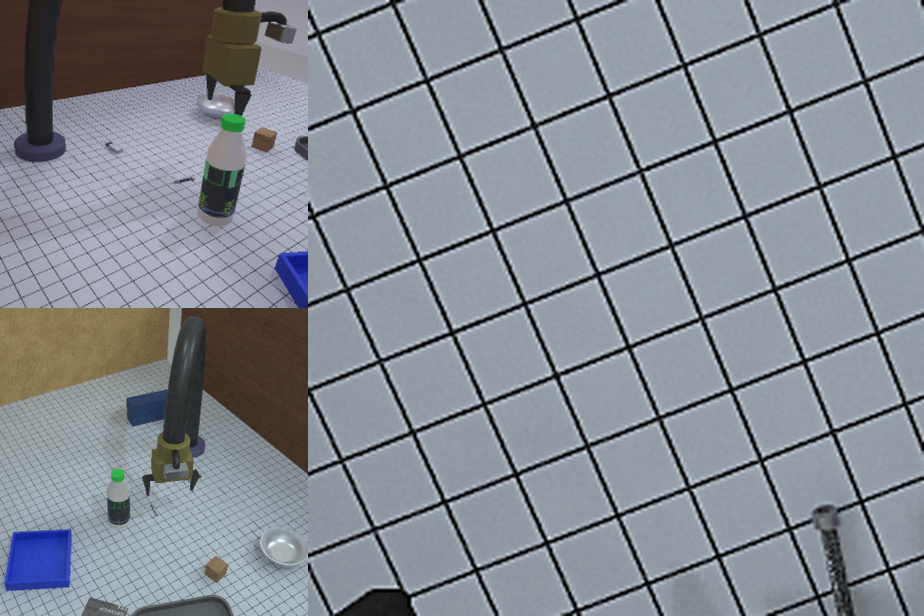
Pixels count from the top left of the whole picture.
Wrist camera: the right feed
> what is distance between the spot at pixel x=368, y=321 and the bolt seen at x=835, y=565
Around 152 millimetres, point to point.
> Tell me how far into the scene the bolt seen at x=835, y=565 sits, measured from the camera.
Depth: 237 millimetres.
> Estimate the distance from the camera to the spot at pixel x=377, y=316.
Depth: 256 millimetres.
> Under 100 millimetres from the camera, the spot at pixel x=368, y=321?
No.
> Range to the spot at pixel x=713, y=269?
233 millimetres from the camera.
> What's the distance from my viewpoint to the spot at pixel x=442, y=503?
Looks like 263 millimetres.
